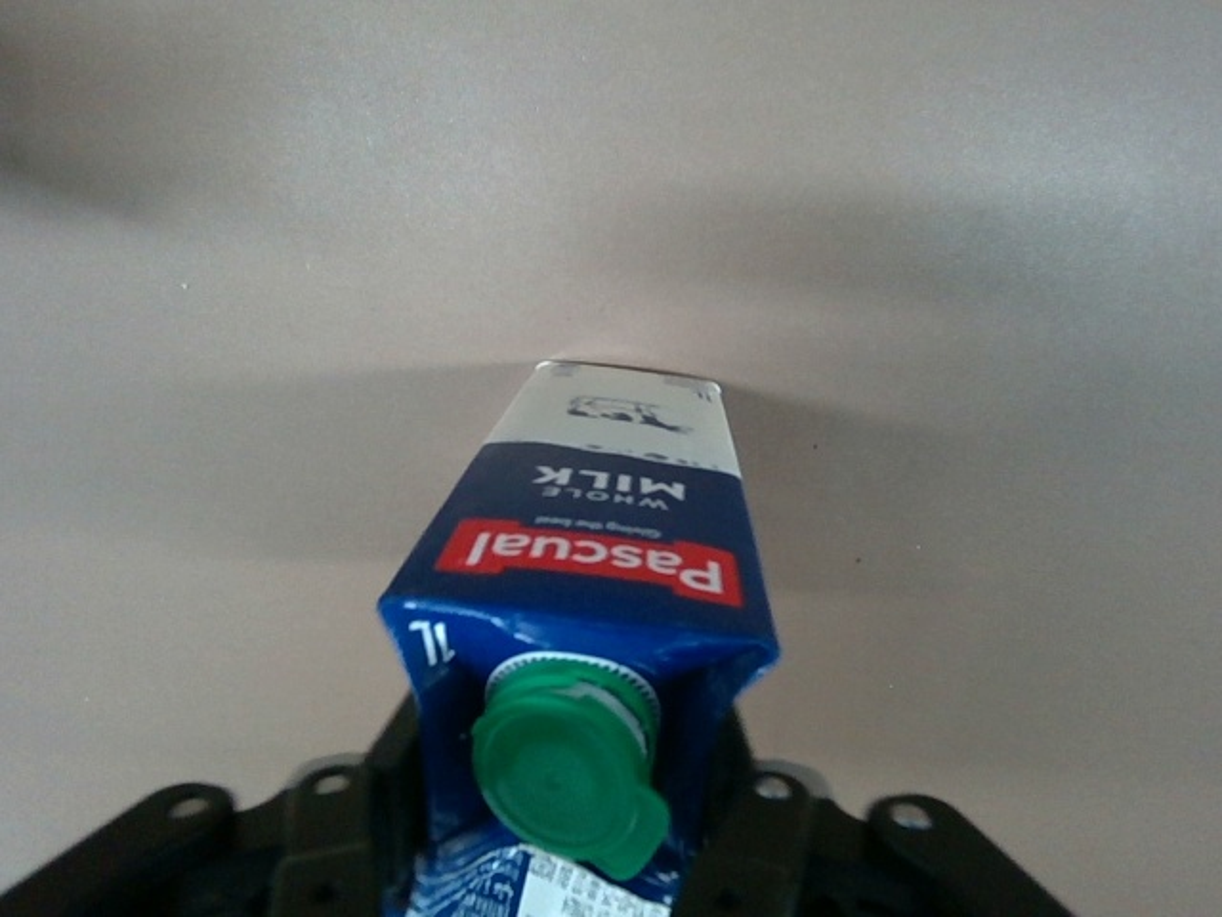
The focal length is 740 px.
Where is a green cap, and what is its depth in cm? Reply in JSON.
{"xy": [568, 757], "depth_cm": 11.6}
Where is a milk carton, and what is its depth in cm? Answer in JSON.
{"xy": [583, 612], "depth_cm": 12.5}
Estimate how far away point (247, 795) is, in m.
0.388
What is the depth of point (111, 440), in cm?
32.0
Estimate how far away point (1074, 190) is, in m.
0.275
